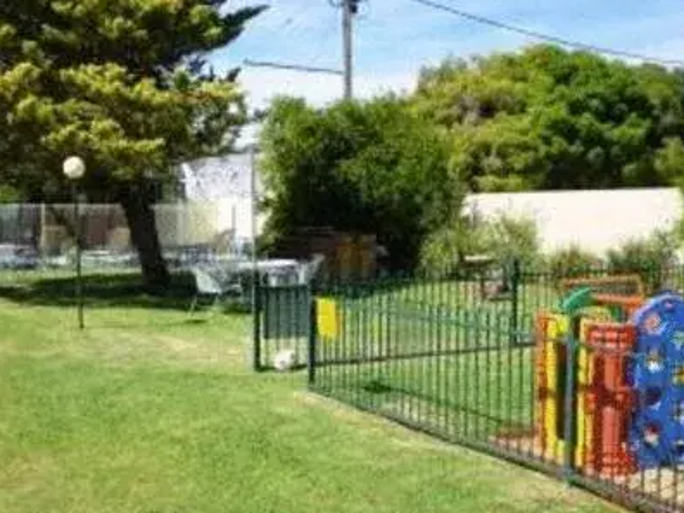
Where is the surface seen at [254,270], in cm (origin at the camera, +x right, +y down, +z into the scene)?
(-140, 22, 1853)

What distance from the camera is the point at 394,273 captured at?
26235mm

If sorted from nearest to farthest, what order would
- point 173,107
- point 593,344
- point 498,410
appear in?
1. point 593,344
2. point 498,410
3. point 173,107

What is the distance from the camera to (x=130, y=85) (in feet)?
68.6

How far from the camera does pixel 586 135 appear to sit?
1906 inches

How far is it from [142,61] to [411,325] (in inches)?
360

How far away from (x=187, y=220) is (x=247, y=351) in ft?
71.0

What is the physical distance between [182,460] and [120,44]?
14.2m

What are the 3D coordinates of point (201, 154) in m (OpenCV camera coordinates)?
(-2.64, -1.90, 21.72)

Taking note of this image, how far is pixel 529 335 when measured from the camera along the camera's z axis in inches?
338

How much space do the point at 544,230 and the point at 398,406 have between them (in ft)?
56.9

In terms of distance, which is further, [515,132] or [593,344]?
[515,132]

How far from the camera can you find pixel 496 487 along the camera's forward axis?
295 inches

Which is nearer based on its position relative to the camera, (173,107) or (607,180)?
(173,107)

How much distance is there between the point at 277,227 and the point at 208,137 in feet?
18.8

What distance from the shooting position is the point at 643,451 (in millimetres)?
7822

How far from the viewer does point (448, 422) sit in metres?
9.52

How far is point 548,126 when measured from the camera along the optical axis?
48028mm

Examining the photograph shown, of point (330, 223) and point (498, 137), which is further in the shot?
point (498, 137)

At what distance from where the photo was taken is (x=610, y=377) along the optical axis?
7.78 m

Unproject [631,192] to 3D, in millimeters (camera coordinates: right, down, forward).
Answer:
(6376, -1400, 25828)

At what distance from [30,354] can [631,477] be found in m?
8.52

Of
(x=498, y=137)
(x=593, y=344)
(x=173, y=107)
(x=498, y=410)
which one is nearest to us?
(x=593, y=344)
